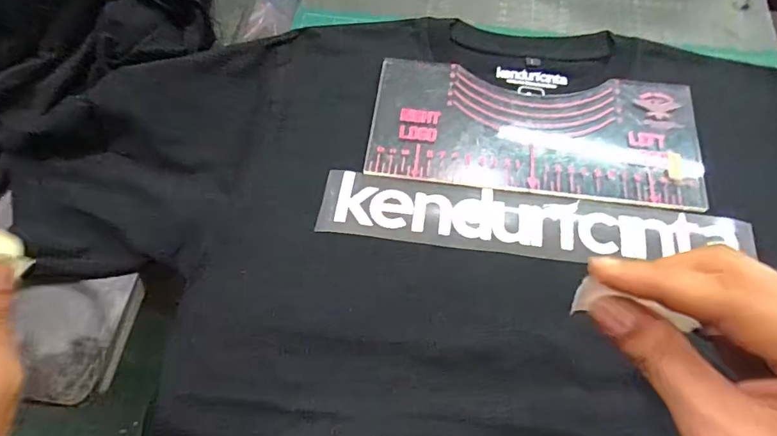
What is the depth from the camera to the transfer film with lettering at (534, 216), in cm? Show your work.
Edges: (321, 199), (755, 253)
True span across the line of sight ~ 32.2 cm
Span in the image = sqrt((755 - 321)**2 + (253 - 199)**2) = 437 px
Focal length ~ 450 px
Depth = focal length * true span / span in the image = 450 * 32.2 / 437 = 33.2 cm
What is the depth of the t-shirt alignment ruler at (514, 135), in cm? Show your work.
Edges: (374, 113), (699, 150)
True span across the line of sight ~ 26.5 cm
Span in the image = sqrt((699 - 374)**2 + (150 - 113)**2) = 327 px
Depth = focal length * true span / span in the image = 450 * 26.5 / 327 = 36.5 cm
